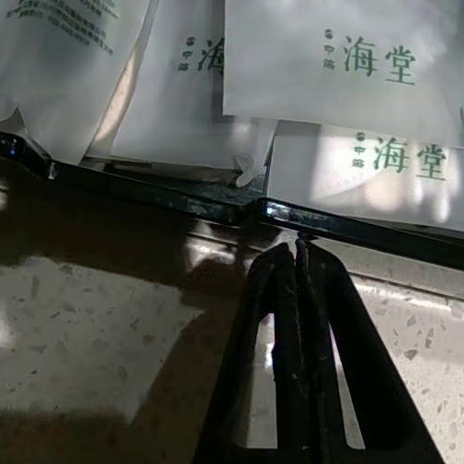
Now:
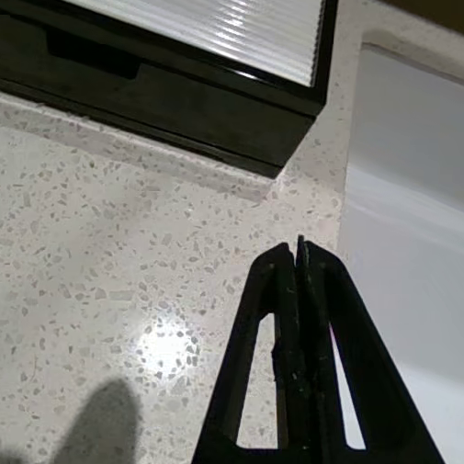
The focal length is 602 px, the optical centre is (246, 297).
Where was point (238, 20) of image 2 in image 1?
out of view
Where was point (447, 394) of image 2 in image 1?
out of view
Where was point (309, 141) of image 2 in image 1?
out of view
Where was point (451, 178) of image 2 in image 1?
out of view
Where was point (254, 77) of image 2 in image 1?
out of view
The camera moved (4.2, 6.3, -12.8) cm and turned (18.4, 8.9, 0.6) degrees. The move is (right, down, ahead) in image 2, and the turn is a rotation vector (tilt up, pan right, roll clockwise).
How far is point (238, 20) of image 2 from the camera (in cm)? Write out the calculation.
In image 1: out of view, so can't triangulate
Depth: about 28.0 cm
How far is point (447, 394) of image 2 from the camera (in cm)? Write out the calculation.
In image 1: out of view, so can't triangulate
Depth: about 48.9 cm
